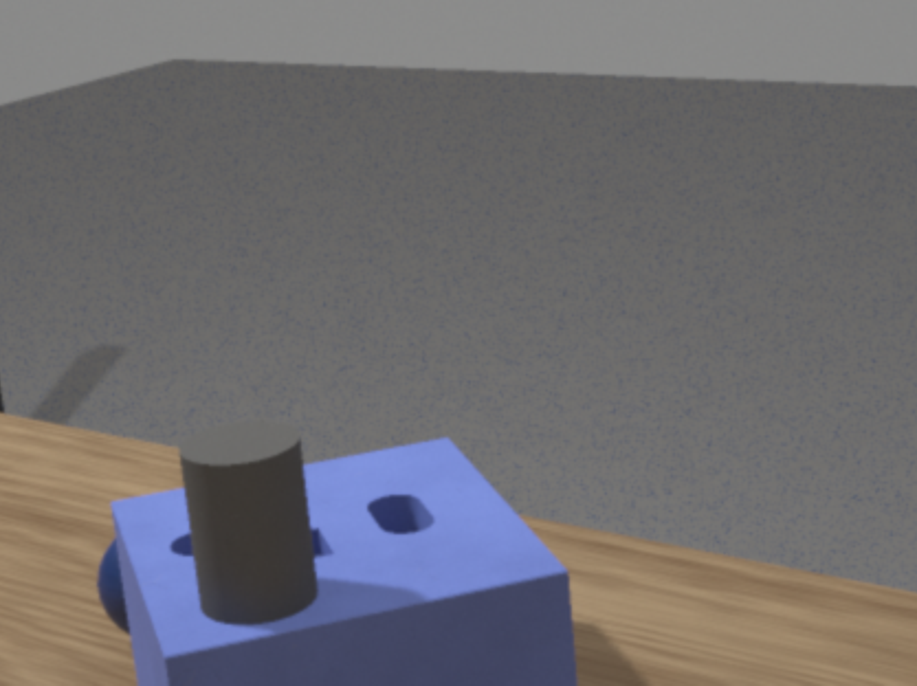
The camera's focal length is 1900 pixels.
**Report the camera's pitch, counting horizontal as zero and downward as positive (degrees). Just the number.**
18

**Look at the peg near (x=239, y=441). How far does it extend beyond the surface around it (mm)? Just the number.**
45

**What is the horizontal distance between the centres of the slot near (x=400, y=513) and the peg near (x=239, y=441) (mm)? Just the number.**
62

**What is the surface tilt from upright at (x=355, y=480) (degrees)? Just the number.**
90

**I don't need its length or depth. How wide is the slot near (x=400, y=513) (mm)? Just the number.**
16

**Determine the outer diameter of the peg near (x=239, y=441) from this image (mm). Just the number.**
32

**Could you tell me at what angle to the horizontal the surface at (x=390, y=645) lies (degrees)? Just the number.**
90

